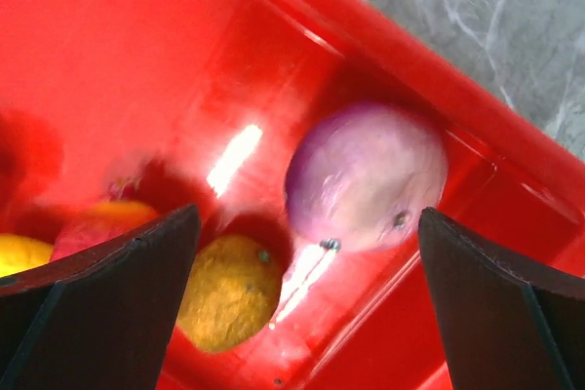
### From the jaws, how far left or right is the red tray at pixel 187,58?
left by 6.8 centimeters

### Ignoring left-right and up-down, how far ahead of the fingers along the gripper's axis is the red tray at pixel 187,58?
9.9 centimeters

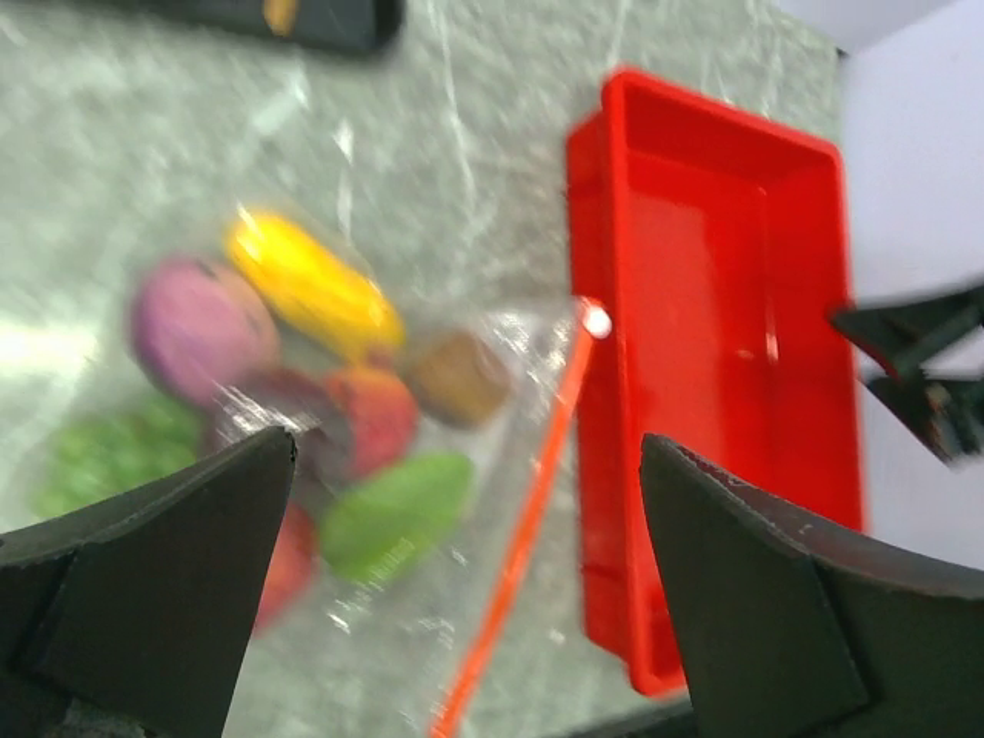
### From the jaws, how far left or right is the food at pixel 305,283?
left by 9.7 centimeters

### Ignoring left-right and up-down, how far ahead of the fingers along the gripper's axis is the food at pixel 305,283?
16.5 centimeters

